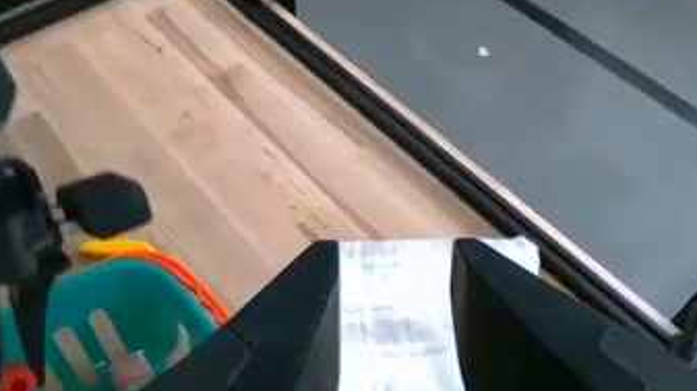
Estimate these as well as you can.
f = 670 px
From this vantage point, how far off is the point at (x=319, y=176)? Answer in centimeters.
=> Around 66.8 cm
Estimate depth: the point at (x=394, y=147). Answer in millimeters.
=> Around 694 mm
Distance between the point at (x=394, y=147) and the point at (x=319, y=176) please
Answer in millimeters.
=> Around 85 mm
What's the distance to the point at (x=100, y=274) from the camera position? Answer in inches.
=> Around 19.0 in
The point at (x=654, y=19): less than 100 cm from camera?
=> No
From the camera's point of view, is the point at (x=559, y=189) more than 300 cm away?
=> No
